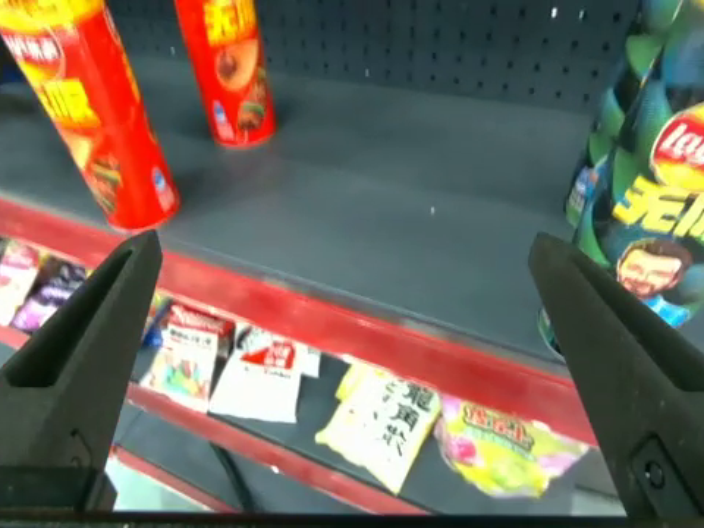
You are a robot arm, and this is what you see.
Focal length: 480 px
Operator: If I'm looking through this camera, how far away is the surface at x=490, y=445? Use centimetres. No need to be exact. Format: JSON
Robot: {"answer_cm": 59}
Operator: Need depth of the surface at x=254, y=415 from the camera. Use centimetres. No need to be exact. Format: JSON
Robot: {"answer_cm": 72}
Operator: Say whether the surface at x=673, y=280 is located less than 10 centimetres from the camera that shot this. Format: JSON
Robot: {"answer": false}
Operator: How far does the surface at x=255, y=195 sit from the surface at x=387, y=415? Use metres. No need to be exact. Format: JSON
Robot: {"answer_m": 0.40}
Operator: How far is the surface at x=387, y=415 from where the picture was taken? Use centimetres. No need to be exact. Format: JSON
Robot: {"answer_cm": 69}
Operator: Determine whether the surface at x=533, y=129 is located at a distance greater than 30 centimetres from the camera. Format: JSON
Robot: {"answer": true}
